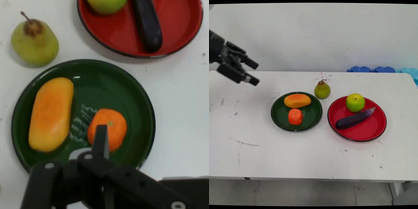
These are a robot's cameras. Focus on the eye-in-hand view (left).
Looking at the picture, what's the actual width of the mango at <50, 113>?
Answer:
5.6 cm
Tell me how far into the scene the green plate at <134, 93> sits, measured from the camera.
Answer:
50.1 cm
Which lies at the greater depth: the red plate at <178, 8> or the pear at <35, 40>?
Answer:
The red plate
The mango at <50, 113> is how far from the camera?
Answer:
43.6 cm
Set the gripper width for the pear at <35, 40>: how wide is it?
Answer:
7.7 cm
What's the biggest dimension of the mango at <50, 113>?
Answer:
11.7 cm
